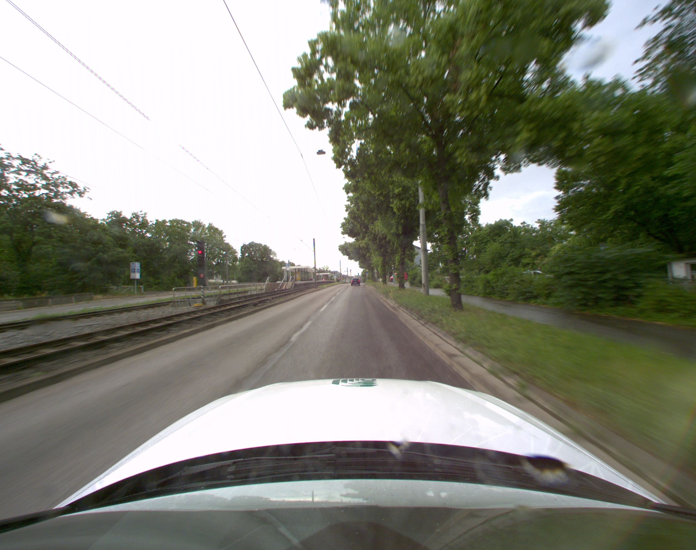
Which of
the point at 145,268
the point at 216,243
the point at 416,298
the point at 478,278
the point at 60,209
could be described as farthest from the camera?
the point at 216,243

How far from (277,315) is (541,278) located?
1107 centimetres

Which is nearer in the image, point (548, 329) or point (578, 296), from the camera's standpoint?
point (548, 329)

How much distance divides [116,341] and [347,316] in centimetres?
693

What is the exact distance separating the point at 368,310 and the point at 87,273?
33189 mm

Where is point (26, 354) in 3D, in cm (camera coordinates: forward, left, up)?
(599, 700, -171)

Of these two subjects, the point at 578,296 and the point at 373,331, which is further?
the point at 578,296

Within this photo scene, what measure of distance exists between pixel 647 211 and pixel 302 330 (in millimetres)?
20595

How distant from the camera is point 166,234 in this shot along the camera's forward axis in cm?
5114

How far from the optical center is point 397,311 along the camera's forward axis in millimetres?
10672

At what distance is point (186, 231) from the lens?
55362 mm

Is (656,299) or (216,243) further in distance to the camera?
(216,243)

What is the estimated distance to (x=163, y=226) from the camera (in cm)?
4966

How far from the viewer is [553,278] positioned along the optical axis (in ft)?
31.0

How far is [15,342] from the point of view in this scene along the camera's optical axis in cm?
705

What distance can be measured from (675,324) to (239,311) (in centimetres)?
1417

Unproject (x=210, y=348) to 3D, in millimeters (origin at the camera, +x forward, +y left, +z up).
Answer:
(6314, 3184, -1684)

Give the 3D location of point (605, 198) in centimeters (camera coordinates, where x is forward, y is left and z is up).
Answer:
(1716, -1637, 476)

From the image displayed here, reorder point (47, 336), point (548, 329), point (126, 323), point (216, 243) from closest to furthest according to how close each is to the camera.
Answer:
1. point (548, 329)
2. point (47, 336)
3. point (126, 323)
4. point (216, 243)

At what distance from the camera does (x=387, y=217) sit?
60.0 ft

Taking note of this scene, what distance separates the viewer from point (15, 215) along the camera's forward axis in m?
29.3

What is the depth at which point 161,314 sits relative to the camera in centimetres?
1278

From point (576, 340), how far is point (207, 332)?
8.91 m
